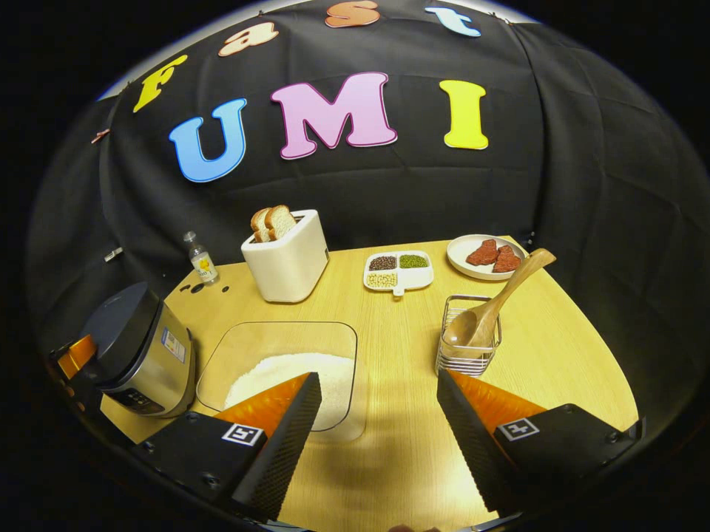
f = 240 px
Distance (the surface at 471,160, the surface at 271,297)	30.0 inches
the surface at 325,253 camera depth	25.1 inches
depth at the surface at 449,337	11.0 inches
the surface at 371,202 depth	28.5 inches
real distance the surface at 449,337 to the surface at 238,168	30.9 inches
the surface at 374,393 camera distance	11.6 inches
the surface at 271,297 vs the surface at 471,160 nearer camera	the surface at 271,297
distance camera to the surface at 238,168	25.4 inches
